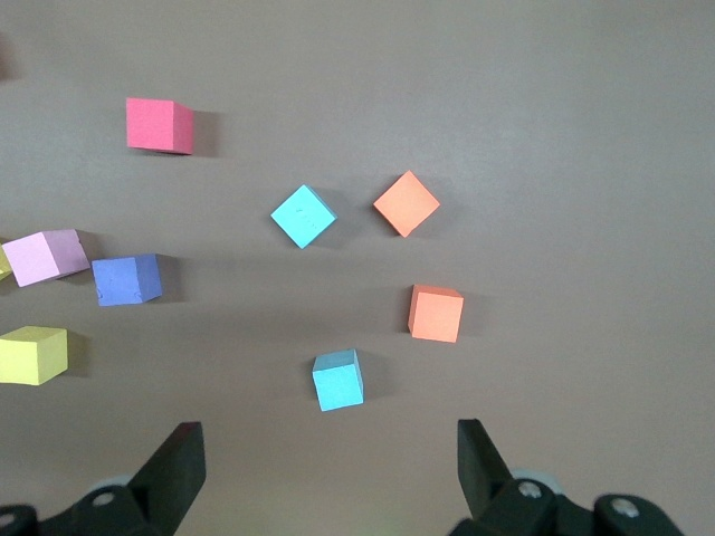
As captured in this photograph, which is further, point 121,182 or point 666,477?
point 666,477

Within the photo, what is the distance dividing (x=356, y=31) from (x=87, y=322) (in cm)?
56.7

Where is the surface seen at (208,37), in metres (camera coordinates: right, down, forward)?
(-0.203, -0.312, 0.575)

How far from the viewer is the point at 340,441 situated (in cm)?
66.0

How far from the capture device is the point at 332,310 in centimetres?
62.9

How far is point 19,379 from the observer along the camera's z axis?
1.941 ft

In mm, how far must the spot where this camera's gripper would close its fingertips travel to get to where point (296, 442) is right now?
546

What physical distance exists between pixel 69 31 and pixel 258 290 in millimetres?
431

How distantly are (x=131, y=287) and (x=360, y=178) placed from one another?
0.34 metres

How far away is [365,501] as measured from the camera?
675 mm

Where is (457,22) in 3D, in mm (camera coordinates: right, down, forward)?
(129, -325, 564)

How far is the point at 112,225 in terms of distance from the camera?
2.025 ft

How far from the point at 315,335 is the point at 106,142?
40.1 centimetres

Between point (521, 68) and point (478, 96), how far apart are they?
66mm

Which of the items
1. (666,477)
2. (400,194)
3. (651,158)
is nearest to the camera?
(400,194)

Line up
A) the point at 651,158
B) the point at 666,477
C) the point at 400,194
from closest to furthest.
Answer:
1. the point at 400,194
2. the point at 651,158
3. the point at 666,477

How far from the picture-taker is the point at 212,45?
1.891 ft

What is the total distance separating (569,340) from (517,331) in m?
0.08

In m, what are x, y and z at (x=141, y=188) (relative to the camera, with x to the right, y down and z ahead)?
(-0.309, -0.116, 0.608)

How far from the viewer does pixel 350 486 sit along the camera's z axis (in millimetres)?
671

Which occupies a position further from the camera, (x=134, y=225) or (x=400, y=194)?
(x=134, y=225)

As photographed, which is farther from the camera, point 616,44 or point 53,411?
point 53,411

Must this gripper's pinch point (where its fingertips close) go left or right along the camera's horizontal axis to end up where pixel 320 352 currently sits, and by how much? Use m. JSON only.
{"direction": "left", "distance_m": 0.048}

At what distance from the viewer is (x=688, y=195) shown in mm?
591

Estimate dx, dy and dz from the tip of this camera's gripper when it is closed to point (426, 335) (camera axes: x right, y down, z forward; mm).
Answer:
(98, 27, 407)

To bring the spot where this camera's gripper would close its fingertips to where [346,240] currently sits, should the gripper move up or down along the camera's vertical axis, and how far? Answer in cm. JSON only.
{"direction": "up", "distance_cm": 10.1}

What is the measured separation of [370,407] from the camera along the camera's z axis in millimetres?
650
